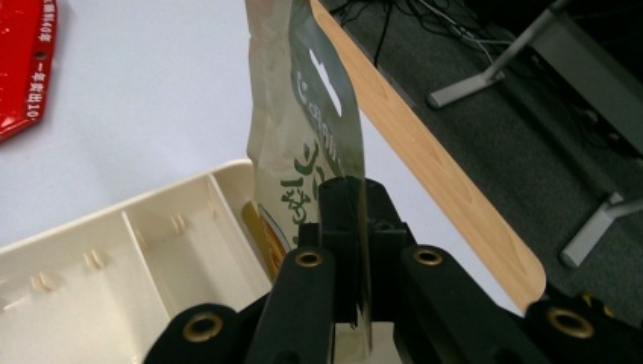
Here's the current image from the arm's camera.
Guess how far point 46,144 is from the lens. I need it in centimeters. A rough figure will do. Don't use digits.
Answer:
twenty-three centimetres
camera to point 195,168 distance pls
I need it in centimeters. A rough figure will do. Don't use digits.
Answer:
twenty-five centimetres
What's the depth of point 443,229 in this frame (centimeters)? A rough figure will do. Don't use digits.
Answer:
thirty centimetres
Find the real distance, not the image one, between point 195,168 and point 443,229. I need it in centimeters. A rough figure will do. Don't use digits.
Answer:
twenty-two centimetres
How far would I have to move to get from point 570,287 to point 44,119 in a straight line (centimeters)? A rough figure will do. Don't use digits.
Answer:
one hundred fifty-three centimetres
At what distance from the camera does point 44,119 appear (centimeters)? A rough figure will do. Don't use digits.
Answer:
twenty-four centimetres
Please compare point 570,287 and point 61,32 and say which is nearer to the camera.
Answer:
point 61,32
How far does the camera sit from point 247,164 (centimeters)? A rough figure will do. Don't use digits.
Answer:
twenty centimetres
